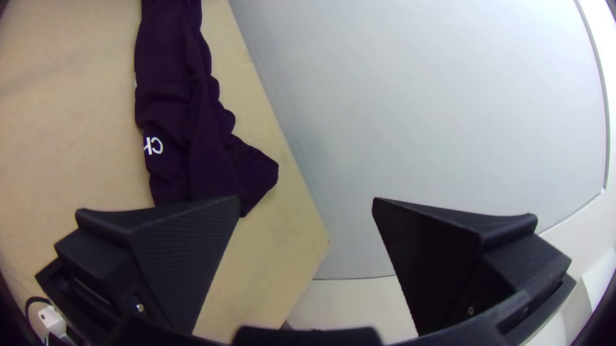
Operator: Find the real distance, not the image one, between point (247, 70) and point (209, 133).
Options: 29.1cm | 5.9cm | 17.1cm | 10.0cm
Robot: 29.1cm
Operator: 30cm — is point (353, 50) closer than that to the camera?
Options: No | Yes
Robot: No
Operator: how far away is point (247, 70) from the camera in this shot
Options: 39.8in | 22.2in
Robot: 22.2in
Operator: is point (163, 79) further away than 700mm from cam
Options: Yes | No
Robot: No
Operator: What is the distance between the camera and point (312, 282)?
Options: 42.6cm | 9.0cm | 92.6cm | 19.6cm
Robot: 92.6cm
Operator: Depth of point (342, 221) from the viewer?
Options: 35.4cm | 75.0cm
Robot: 75.0cm
